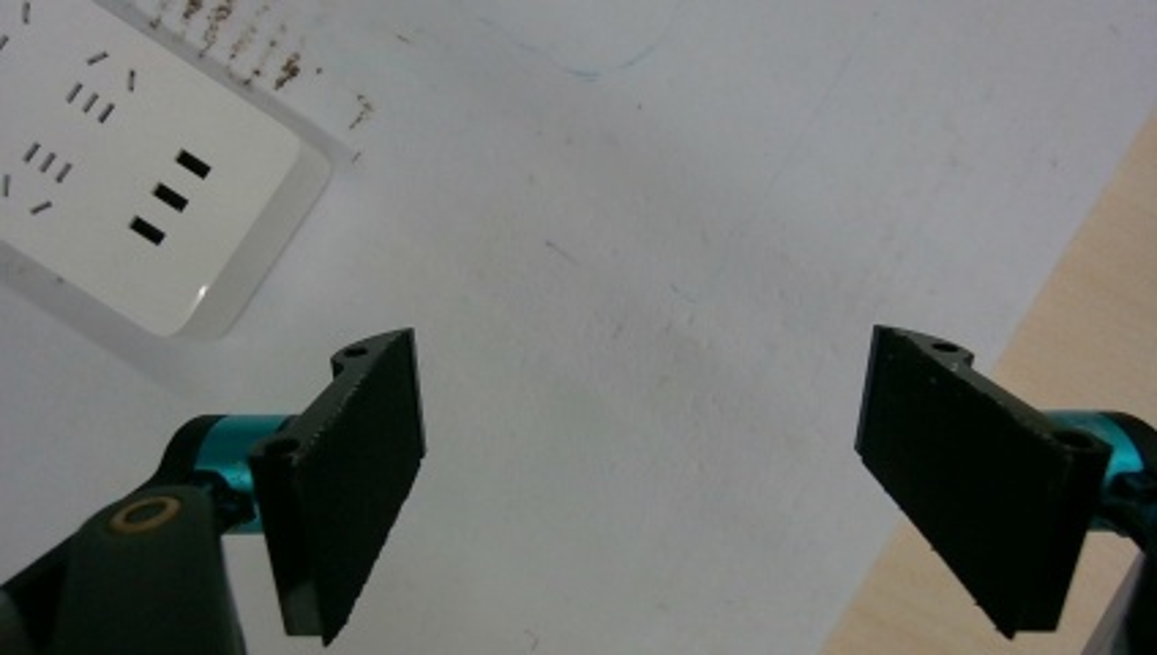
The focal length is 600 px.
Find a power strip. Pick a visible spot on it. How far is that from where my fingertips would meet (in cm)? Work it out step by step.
Where the fingertips would meet: at (624, 361), depth ≈ 11.2 cm
Power strip: at (162, 184), depth ≈ 20.4 cm
Ahead = object depth - fingertip depth = 20.4 - 11.2 = 9.2 cm
Right of the fingertips ≈ -15.3 cm
Down from the fingertips ≈ -5.6 cm
Total distance = √(ahead² + right² + down²) = √(9.2² + (-15.3)² + (-5.6)²) = 18.7 cm
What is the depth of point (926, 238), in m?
0.246
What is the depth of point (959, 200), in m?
0.247
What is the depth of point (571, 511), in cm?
23.7
